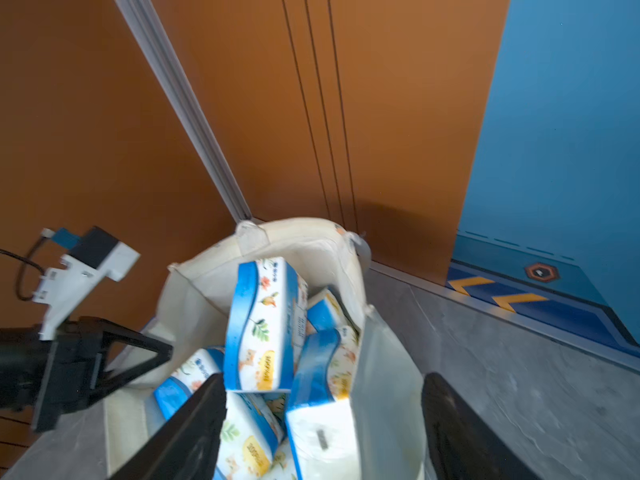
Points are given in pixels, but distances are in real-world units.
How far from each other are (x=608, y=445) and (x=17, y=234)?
3.228ft

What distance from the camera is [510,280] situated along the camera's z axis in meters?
0.48

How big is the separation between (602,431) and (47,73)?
3.325 feet

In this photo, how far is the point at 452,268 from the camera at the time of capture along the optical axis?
541mm

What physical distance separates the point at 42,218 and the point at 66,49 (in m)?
0.28

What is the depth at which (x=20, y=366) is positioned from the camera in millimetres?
211

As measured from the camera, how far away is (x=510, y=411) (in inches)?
16.44

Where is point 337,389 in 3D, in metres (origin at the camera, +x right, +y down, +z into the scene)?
(0.015, 0.123, 0.240)

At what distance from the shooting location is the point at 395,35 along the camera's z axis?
1.072ft

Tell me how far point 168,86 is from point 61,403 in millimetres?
605

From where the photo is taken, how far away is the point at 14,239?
19.06 inches

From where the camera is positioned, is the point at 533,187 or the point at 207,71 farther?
the point at 207,71

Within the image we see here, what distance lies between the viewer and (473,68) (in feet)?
1.00

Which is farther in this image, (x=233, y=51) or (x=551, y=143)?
(x=233, y=51)

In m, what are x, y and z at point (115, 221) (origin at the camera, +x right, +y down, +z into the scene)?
(-0.455, -0.039, 0.607)

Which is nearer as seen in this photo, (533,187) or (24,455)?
(533,187)

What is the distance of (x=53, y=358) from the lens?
0.698 ft

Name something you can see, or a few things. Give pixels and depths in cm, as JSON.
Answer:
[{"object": "upright pack", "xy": [267, 325], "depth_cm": 28.9}]
